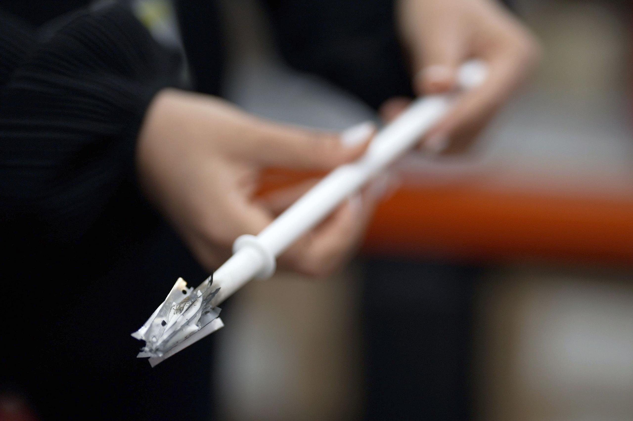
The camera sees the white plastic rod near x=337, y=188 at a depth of 41 cm.
